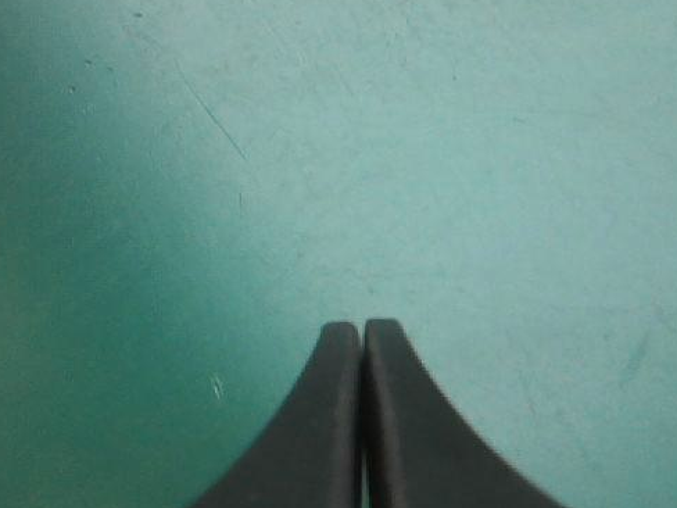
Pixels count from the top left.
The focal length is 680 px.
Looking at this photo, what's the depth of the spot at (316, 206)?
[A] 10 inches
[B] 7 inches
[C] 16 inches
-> [A] 10 inches
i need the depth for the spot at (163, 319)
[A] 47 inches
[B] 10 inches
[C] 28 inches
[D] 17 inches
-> [B] 10 inches
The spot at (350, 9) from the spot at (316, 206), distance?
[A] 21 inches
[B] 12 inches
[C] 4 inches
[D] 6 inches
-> [C] 4 inches
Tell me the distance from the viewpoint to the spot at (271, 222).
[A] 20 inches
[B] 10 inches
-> [B] 10 inches
